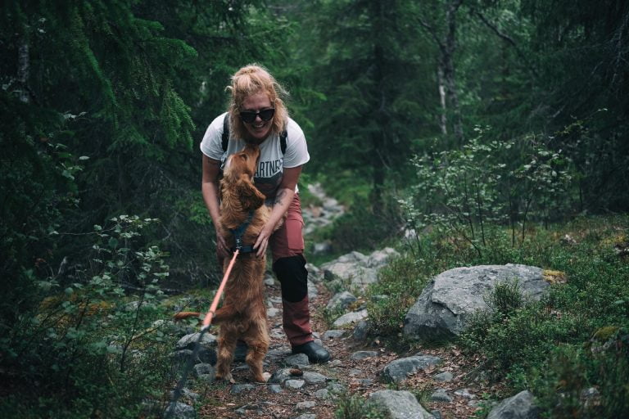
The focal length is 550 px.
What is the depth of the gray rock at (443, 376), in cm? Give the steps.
Edges: (433, 378), (453, 375)
Actual size: about 16.4 cm
Size in pixels = sqrt((453 - 433)^2 + (378 - 375)^2) = 20 px
Distance = focal length * actual size / size in pixels = 550 * 16.4 / 20 = 451.0 cm
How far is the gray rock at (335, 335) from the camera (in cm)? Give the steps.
Edges: (323, 334), (345, 332)
Actual size: about 24.5 cm
Size in pixels = sqrt((345 - 323)^2 + (334 - 332)^2) = 22 px
Distance = focal length * actual size / size in pixels = 550 * 24.5 / 22 = 612.5 cm
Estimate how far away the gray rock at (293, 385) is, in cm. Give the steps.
Edges: (284, 384), (305, 384)
Actual size: about 16.8 cm
Size in pixels = 305 - 284 = 21 px
Distance = focal length * actual size / size in pixels = 550 * 16.8 / 21 = 440.0 cm
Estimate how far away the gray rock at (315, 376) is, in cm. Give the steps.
Edges: (302, 376), (329, 379)
Actual size: about 23.1 cm
Size in pixels = sqrt((329 - 302)^2 + (379 - 376)^2) = 27 px
Distance = focal length * actual size / size in pixels = 550 * 23.1 / 27 = 470.6 cm
